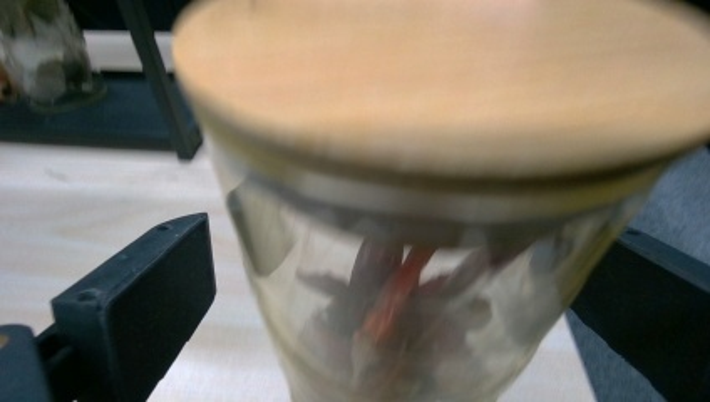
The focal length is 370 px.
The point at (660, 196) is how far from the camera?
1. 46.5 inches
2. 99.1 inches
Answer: 1. 46.5 inches
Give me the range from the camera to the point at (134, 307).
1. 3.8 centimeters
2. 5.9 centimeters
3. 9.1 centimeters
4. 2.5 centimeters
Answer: 2. 5.9 centimeters
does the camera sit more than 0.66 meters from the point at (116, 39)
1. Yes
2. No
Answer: 2. No
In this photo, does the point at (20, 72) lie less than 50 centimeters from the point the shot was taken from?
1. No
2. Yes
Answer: 2. Yes
